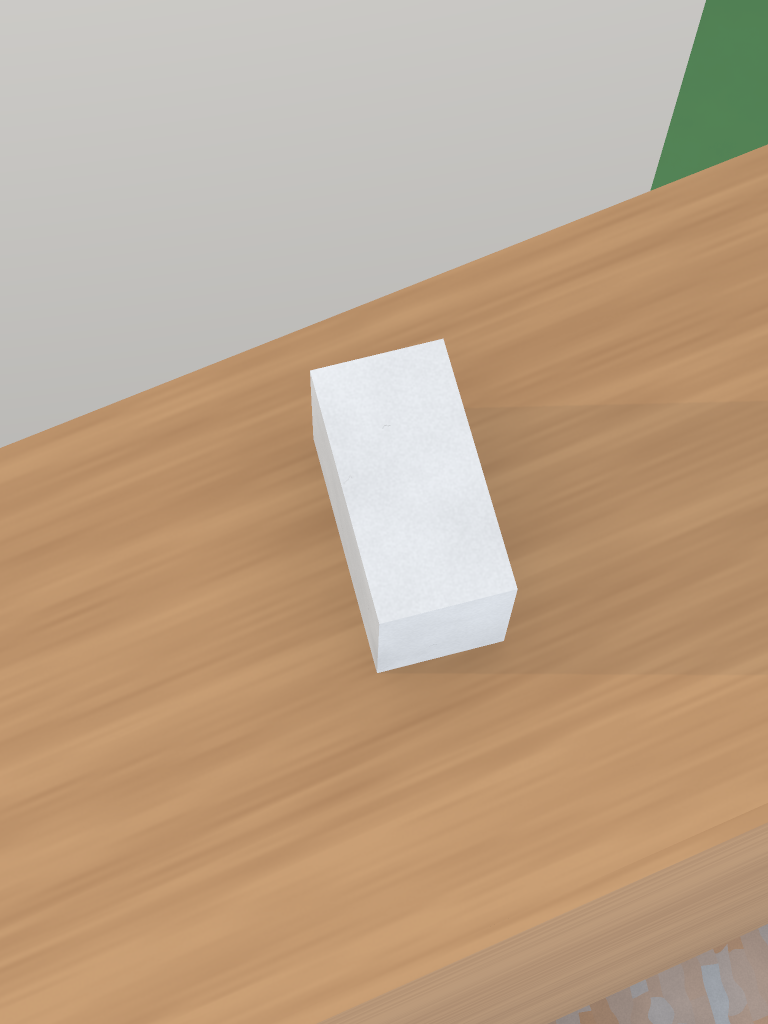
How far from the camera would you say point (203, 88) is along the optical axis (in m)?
1.364

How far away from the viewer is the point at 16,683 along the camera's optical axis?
1.589 ft

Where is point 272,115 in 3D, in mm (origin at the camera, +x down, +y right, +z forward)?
(-269, -76, 1417)

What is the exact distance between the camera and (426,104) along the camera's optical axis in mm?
1451

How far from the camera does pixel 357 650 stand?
19.21 inches

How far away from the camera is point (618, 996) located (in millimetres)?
983

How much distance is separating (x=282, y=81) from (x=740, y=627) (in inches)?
37.47

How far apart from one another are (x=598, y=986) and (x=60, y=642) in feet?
1.421

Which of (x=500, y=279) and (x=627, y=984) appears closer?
(x=500, y=279)

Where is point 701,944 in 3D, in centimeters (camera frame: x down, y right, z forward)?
(18.6, 13.6, 89.9)

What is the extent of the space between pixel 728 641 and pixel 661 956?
38.8 centimetres

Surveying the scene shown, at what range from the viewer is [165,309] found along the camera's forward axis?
1670mm

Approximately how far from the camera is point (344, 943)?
0.467 meters

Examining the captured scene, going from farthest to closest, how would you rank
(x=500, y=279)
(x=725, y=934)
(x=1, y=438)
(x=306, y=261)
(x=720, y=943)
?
1. (x=1, y=438)
2. (x=306, y=261)
3. (x=720, y=943)
4. (x=725, y=934)
5. (x=500, y=279)

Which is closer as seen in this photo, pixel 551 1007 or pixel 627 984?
pixel 551 1007

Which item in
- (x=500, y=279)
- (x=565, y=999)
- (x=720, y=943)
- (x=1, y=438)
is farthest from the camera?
(x=1, y=438)

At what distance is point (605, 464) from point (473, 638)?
57 millimetres

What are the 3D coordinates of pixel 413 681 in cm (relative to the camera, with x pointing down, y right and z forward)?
(3.9, 0.7, 48.6)

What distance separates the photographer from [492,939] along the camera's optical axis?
18.40 inches

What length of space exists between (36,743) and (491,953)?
0.381 ft

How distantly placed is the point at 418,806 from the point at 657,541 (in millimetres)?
86

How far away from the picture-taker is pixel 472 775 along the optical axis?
479 mm

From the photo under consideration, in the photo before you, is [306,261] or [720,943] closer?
[720,943]
